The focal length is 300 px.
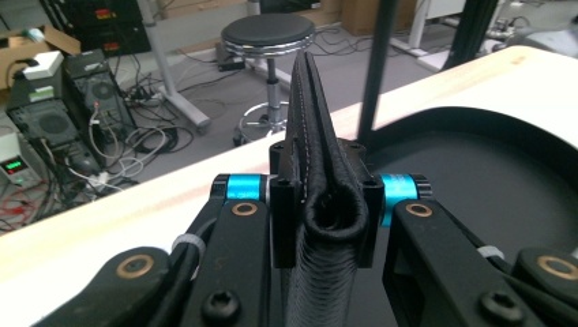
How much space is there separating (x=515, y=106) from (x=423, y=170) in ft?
0.587

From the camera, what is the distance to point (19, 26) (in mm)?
2031

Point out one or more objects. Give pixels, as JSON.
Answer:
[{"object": "black strap", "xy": [321, 169]}]

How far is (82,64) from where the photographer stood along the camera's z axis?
1267mm

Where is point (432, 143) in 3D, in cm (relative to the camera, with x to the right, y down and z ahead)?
(14.2, -2.0, 29.2)

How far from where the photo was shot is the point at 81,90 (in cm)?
121.1

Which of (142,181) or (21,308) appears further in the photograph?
(142,181)

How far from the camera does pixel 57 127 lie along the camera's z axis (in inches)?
42.19

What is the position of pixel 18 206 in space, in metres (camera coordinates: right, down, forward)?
(-1.042, 0.165, 1.130)

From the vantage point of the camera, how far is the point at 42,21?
2058mm

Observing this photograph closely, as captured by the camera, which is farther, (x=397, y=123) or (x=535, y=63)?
(x=535, y=63)

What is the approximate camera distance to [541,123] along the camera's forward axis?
1.039 ft

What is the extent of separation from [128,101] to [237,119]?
0.622 metres

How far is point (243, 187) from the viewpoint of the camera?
0.091 m

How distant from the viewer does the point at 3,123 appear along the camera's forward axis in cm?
153.0

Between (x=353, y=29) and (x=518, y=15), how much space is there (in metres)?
1.527

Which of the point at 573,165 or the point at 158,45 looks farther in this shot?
the point at 158,45

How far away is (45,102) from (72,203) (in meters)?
0.377
